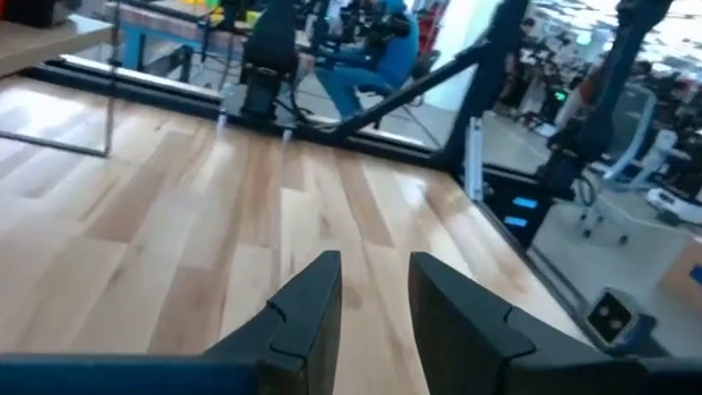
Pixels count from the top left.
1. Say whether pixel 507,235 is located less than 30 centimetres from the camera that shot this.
Nope.
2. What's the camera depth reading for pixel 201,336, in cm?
30.0 centimetres.
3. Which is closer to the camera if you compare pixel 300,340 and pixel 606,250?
Pixel 300,340.
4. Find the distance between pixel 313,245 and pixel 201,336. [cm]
17.3 centimetres.
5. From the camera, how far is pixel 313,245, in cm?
45.1 centimetres.
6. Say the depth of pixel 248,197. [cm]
50.4 centimetres.
